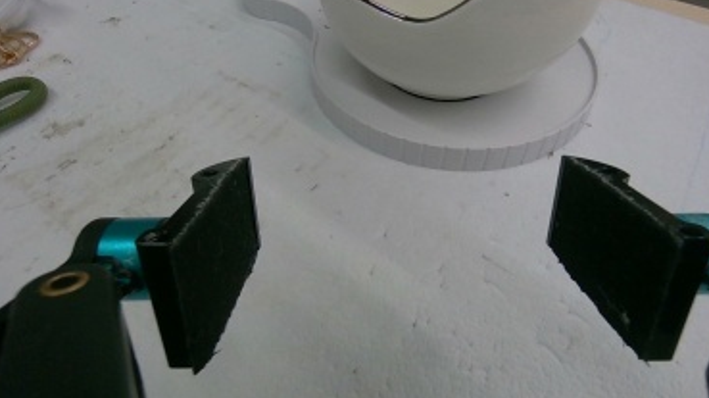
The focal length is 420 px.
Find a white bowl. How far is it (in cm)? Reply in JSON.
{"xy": [454, 35], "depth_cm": 16.2}
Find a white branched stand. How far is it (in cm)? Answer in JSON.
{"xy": [490, 133], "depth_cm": 20.6}
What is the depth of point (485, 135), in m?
0.205
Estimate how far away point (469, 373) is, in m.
0.146
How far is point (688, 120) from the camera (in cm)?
23.0
